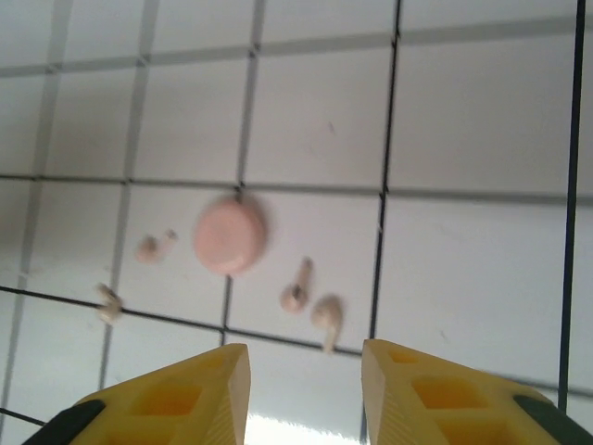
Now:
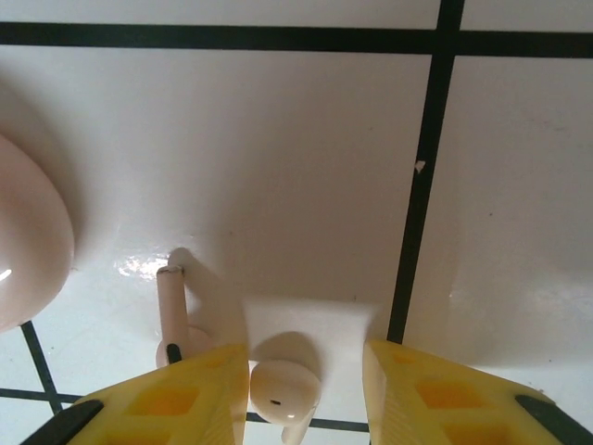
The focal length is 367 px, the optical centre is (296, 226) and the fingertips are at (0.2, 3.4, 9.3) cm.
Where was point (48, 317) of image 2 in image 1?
[240, 280]
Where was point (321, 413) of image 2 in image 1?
[342, 339]
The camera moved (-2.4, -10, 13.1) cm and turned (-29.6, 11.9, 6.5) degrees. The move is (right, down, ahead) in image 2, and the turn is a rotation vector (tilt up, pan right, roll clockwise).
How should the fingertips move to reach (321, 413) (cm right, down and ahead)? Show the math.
In image 1: (342, 339)
Lens distortion: small
With the camera's turn undone = (342, 339) rotated by (29.6, -11.9, -6.5) degrees = (265, 143)
Disparity in y = 143 − 413 = -270 px
Pixels from centre = 143 − 226 = -83 px
Depth = (focal length × move down − pixels from centre × move ahead) ÷ disparity = (367 × (-10) − (-83) × 13.1) ÷ (-270) = (-3670 − (-1087.3)) ÷ (-270) = -2582.7 ÷ (-270) = 9.6 cm
Right of the camera = (x − centre x) × depth ÷ focal length = (321 − 296) × 9.6 ÷ 367 = 0.7 cm
Down from the camera = (y − centre y) × depth ÷ focal length = (413 − 226) × 9.6 ÷ 367 = 4.9 cm
Offset = (right, down, depth) − fingertips = (0.7, 4.9, 9.6) − (0.2, 3.4, 9.3) = (0.5, 1.5, 0.3) cm
Between the fingers? maybe
